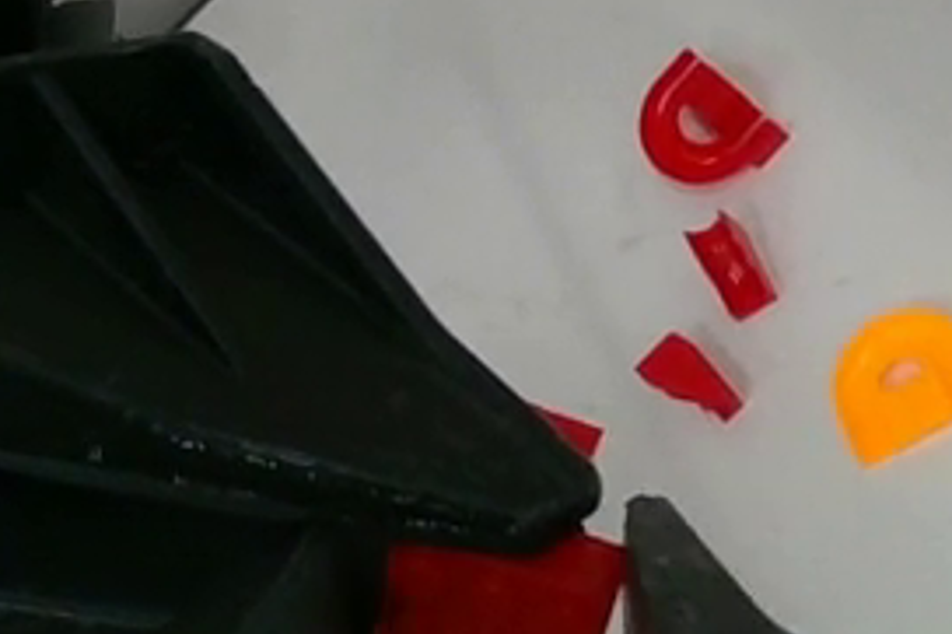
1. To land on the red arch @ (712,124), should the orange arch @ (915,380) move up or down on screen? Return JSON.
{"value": "up"}
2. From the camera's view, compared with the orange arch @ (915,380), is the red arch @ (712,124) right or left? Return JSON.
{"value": "left"}
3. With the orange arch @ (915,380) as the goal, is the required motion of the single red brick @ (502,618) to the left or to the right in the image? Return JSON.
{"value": "right"}
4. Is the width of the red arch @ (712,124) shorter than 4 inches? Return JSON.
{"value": true}
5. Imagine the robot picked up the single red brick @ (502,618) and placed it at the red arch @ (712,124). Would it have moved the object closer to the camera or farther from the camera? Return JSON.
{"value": "farther"}
